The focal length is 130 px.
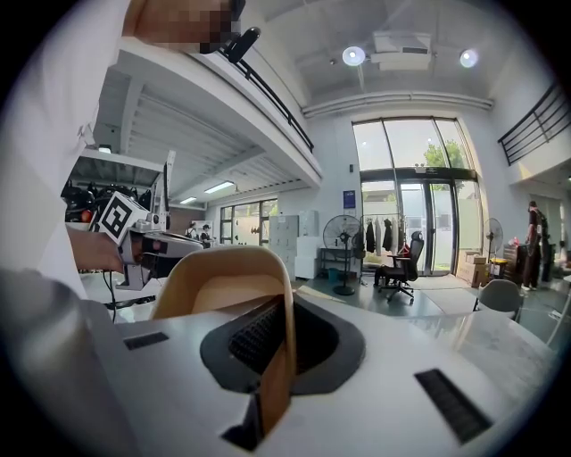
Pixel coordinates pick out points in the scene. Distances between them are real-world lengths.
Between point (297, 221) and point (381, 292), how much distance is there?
2395 mm

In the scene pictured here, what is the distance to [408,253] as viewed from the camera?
2089 mm

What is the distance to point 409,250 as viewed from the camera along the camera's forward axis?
1.975m

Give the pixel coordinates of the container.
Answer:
(225, 284)

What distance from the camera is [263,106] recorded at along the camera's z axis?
132.5 centimetres

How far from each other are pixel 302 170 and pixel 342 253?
2.033m

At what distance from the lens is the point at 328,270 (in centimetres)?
286.9

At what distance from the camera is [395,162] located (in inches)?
107.80

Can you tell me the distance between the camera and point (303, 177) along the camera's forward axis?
285.5cm

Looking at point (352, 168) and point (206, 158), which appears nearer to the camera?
point (206, 158)

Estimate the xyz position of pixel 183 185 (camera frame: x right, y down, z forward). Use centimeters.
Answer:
(-327.6, -140.9, 357.6)

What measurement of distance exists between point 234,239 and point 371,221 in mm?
4792

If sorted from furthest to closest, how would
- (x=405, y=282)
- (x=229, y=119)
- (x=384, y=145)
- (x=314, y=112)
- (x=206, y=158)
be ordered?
(x=314, y=112) → (x=384, y=145) → (x=206, y=158) → (x=405, y=282) → (x=229, y=119)

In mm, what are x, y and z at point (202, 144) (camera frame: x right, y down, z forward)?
(-1453, -1484, 1903)

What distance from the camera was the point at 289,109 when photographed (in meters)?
2.739

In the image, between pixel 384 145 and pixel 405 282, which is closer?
pixel 405 282

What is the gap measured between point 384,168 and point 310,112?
2686mm

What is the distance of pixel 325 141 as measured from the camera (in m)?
3.442
